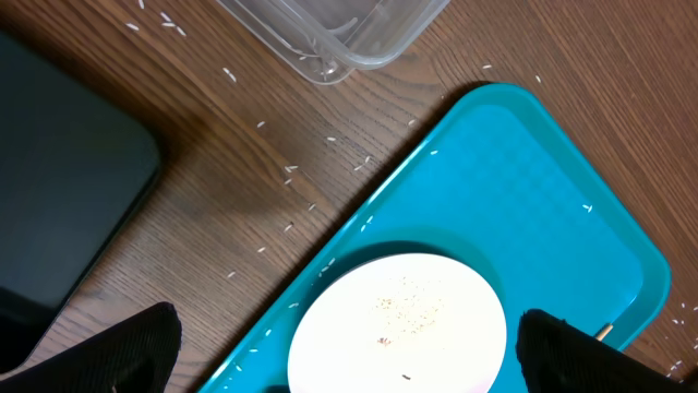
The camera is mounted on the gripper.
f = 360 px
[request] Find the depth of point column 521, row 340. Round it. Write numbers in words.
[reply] Nine centimetres
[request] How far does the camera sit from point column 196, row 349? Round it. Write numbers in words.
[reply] Twenty-eight centimetres
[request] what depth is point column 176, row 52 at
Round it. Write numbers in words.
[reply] Twenty-three centimetres
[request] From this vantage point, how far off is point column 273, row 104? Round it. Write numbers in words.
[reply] Twenty-five centimetres
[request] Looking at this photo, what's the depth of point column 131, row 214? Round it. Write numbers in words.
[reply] Twenty-four centimetres
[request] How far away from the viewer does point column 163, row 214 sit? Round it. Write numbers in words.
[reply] Twenty-five centimetres
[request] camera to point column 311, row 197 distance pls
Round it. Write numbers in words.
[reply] Twenty-seven centimetres
